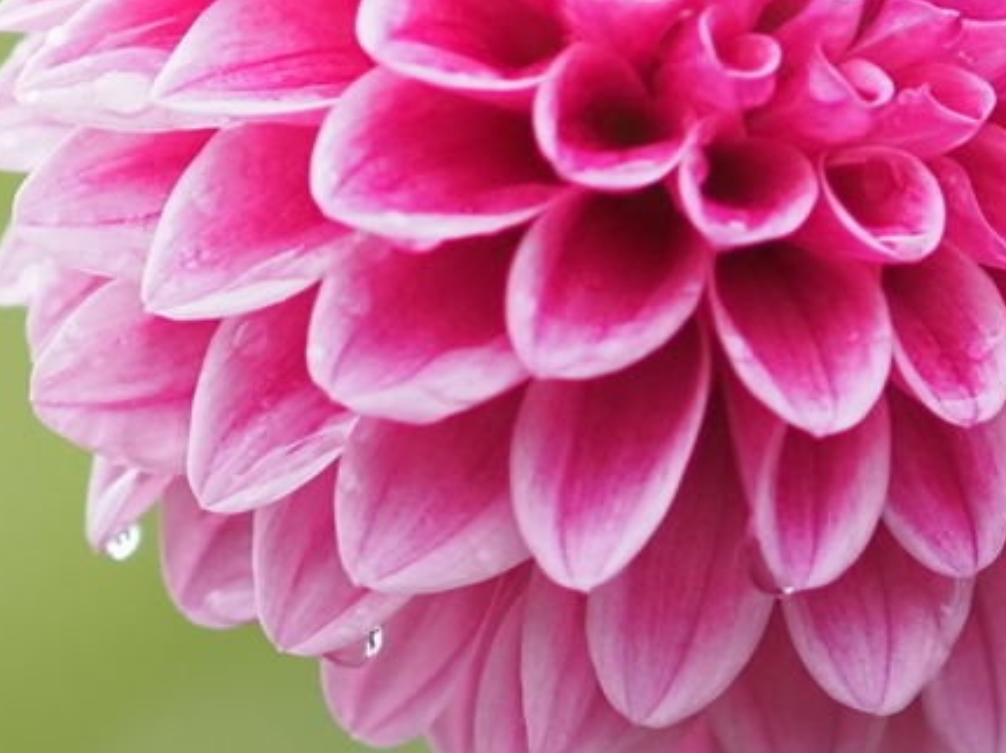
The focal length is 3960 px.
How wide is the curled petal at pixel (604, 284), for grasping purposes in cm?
1.4 centimetres

